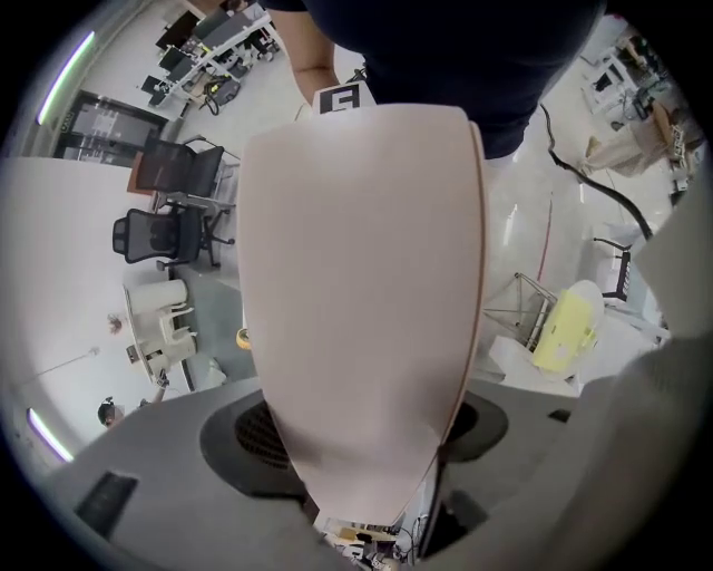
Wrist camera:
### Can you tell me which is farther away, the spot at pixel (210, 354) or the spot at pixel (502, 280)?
the spot at pixel (210, 354)

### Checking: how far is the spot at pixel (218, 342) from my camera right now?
4.9 feet

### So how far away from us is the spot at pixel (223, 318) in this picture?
4.6 feet

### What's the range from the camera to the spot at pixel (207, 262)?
5.3 feet

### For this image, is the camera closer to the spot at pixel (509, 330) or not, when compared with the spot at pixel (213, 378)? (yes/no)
yes

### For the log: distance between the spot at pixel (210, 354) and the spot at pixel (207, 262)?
3.7 feet

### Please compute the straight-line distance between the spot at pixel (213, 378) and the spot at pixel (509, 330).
9.8 feet

